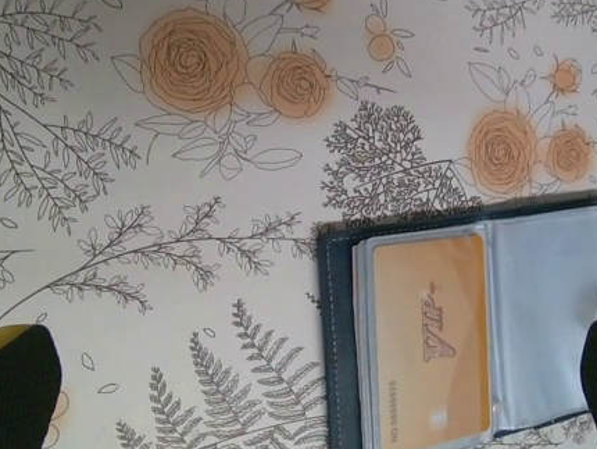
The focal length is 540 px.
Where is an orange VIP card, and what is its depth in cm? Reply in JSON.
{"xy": [432, 328], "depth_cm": 22.5}
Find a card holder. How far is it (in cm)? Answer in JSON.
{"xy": [336, 246], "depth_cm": 21.6}
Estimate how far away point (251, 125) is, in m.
0.210
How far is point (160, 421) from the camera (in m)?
0.195
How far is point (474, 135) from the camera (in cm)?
24.8
